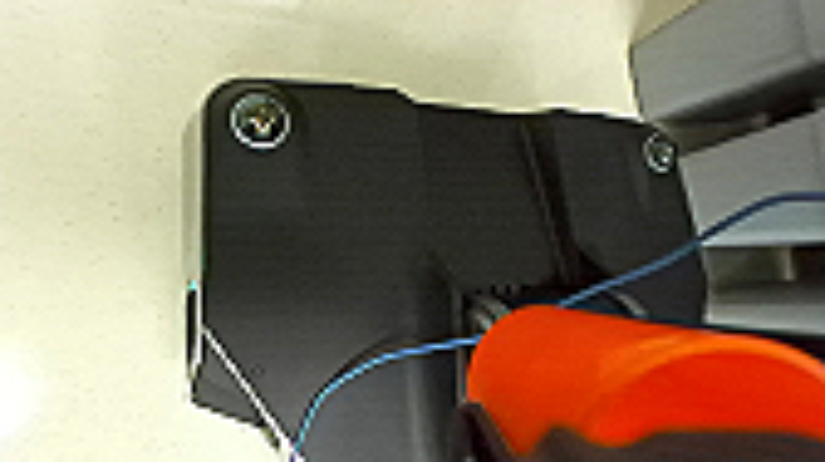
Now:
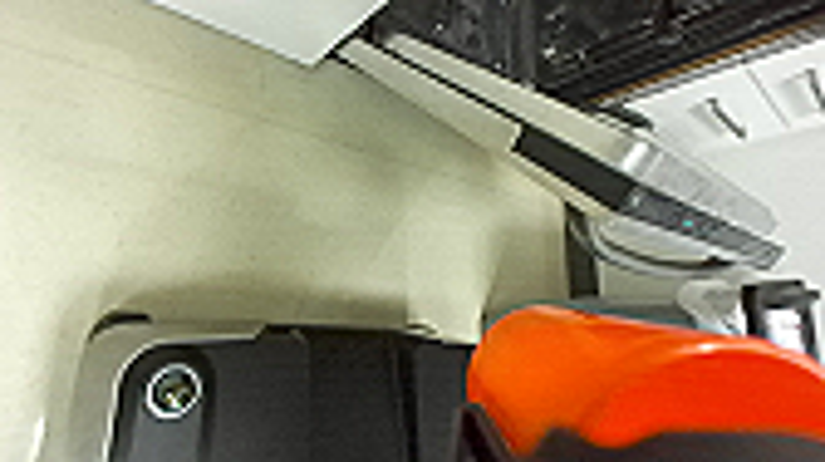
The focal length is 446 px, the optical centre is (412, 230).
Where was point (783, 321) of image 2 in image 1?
out of view
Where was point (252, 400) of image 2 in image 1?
[355, 147]
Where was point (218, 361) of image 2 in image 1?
[310, 103]
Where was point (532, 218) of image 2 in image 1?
hidden
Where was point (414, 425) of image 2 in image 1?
[560, 202]
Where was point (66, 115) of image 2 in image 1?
out of view
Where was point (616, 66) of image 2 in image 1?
out of view
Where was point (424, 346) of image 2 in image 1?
[562, 115]
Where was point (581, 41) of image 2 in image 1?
out of view
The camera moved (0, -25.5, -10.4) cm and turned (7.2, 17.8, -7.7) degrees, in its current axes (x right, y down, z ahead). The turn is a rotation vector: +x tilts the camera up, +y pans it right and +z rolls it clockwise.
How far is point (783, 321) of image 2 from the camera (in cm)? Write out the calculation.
In image 1: out of view, so can't triangulate
Estimated depth ≈ 93.9 cm
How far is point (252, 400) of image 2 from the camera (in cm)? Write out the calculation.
In image 1: (355, 147)
Lens distortion: small
Corrected for the turn = (355, 147) rotated by (-7.2, -17.8, 7.7) degrees = (215, 182)
Parallax in y = 182 − 400 = -218 px
Pixels from centre = 182 − 230 = -48 px
Depth = (focal length × move down − pixels from centre × move ahead) / parallax = (446 × (-25.5) − (-48) × (-10.4)) / (-218) = (-11373 − 499.2) / (-218) = -11872.2 / (-218) = 54.5 cm
